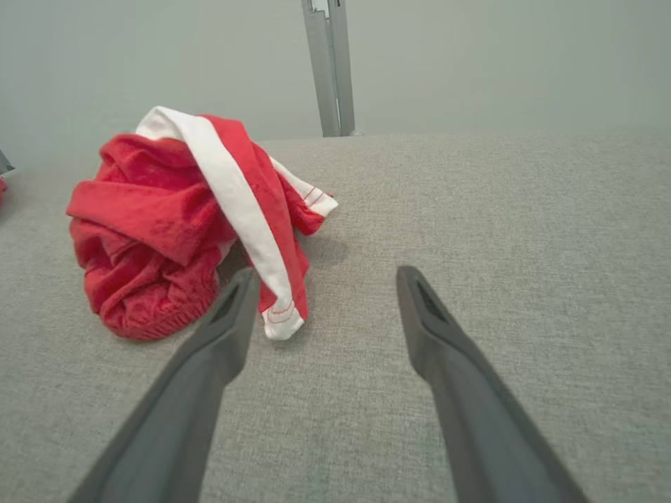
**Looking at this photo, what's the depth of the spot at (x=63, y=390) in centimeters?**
18.2 cm.

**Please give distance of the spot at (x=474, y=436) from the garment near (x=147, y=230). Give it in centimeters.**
16.3 cm.

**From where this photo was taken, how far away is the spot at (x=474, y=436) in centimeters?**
6.3 cm.

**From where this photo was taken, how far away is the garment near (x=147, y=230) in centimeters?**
16.6 cm.

